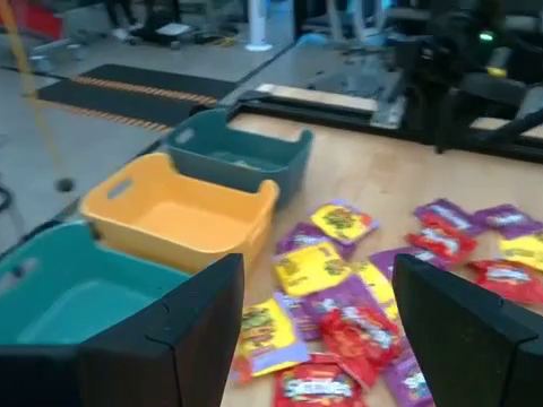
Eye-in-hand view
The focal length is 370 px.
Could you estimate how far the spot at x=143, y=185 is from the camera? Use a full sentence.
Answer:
The spot at x=143, y=185 has a depth from the camera of 20.0 in.
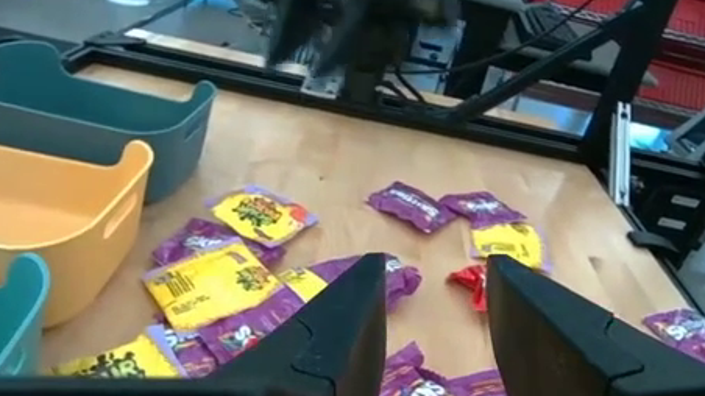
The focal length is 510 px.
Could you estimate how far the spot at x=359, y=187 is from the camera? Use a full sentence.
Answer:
The spot at x=359, y=187 has a depth from the camera of 22.0 in.
